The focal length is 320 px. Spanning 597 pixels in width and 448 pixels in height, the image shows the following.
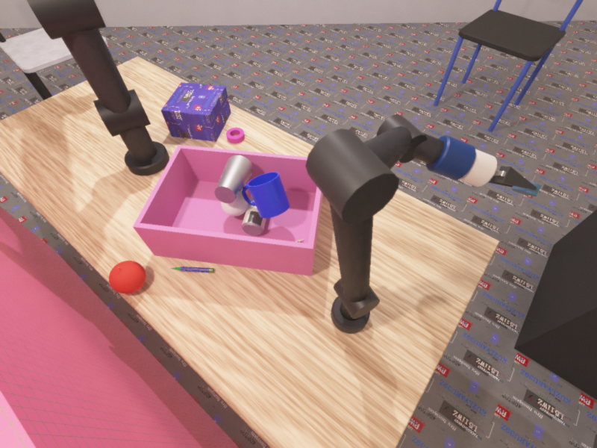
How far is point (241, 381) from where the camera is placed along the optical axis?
596mm

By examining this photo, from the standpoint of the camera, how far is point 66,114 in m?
1.091

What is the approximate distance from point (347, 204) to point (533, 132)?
2253 millimetres

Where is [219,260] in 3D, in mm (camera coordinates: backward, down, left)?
(-729, 85, 182)

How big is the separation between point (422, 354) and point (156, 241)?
602 millimetres

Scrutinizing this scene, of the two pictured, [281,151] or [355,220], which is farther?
[281,151]

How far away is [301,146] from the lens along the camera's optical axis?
38.60 inches

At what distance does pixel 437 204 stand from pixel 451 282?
1005 mm

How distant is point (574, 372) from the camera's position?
1.079 metres

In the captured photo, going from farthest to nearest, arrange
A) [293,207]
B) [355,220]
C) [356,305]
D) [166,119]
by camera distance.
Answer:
[166,119], [293,207], [356,305], [355,220]

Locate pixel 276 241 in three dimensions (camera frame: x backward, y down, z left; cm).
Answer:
(-63.5, 3.5, 4.4)

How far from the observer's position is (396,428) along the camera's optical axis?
0.549 m

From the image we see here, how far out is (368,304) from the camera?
1.768ft

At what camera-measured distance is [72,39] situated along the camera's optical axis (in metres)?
0.603

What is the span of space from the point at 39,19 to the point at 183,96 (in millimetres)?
443

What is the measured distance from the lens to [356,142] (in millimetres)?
275

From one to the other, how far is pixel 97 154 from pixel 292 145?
0.601m

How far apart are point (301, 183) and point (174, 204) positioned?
12.96 inches

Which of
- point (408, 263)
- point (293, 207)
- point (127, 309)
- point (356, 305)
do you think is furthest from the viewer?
point (127, 309)

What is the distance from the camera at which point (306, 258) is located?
66.0 centimetres

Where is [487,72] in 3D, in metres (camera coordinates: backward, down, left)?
(-2.342, -1.120, -1.403)

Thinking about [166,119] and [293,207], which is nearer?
[293,207]

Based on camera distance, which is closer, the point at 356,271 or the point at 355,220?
the point at 355,220
